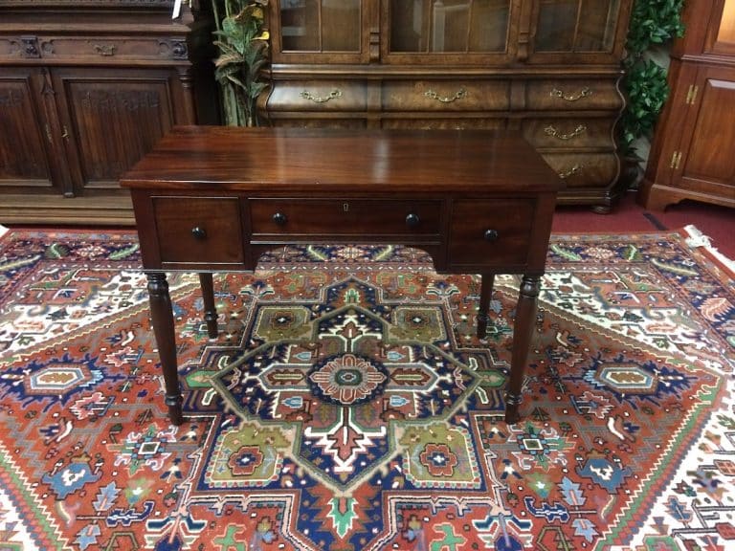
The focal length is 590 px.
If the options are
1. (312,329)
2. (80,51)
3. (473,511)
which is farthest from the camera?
(80,51)

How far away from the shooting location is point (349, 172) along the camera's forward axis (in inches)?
67.6

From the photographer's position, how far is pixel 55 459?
1.82 m

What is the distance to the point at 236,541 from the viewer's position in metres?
1.57

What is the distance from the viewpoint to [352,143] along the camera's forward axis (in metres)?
2.00

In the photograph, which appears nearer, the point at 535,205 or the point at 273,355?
the point at 535,205

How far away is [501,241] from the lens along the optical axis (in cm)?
172

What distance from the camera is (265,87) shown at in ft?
11.0

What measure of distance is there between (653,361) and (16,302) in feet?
8.99

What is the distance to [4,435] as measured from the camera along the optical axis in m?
1.91

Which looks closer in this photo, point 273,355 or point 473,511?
point 473,511

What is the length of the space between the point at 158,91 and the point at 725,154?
3.23 m

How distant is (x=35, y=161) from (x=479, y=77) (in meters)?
2.58

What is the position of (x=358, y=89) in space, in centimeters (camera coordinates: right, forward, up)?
(-5, 332, 105)

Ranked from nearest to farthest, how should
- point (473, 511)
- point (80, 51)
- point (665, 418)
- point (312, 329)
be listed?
point (473, 511) < point (665, 418) < point (312, 329) < point (80, 51)

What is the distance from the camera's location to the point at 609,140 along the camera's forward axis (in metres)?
3.51

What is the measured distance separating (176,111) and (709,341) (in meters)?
2.84

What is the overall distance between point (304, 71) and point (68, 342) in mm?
1879

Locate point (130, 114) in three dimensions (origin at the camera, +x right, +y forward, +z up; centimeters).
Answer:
(-130, 325, 89)

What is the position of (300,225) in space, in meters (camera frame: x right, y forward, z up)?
(-0.19, 1.70, 0.14)

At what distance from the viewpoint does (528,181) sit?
1.65 metres

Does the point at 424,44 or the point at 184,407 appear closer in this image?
the point at 184,407

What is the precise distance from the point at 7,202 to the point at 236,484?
2.60 metres
